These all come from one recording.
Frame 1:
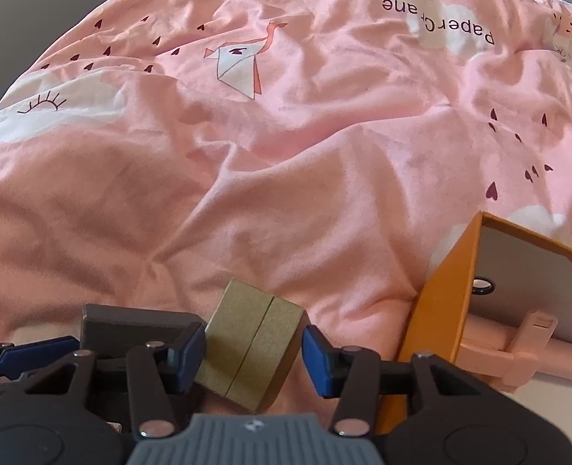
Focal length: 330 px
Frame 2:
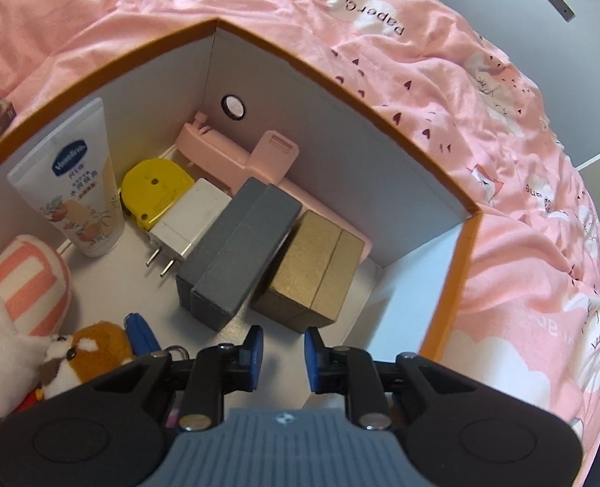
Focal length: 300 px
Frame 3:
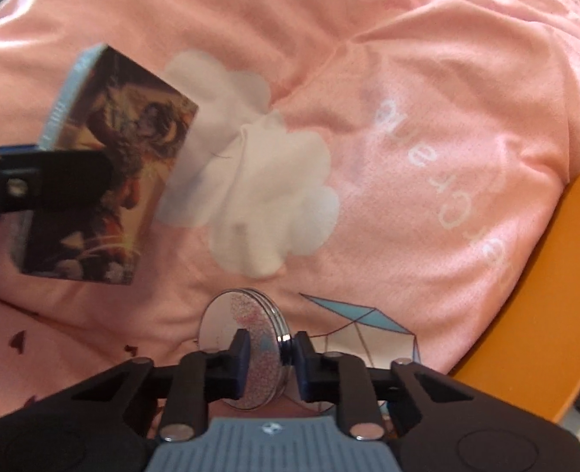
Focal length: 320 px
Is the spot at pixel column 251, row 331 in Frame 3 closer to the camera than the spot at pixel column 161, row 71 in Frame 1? yes
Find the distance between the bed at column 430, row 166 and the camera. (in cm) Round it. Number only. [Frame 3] 16
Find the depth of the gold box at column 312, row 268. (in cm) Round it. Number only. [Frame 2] 17
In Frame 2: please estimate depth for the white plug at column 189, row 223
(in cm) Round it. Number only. 19
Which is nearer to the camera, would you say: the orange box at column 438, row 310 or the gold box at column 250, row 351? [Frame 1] gold box
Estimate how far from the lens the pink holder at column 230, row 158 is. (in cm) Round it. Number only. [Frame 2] 21
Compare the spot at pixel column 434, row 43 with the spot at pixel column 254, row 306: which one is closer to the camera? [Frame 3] spot at pixel column 254, row 306
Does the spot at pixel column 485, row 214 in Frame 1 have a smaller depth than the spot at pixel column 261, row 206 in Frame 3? yes
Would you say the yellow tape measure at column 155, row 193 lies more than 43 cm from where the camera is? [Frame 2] no
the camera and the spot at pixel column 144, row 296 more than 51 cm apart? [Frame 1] no
